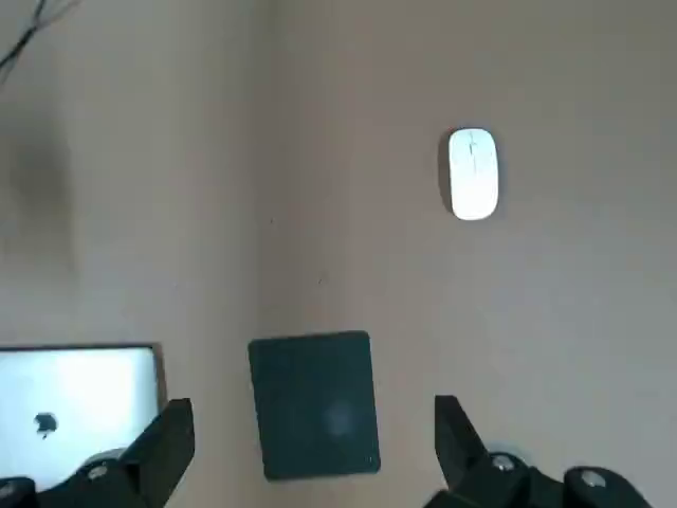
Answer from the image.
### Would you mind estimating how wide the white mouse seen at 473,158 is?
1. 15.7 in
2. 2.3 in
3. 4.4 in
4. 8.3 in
2

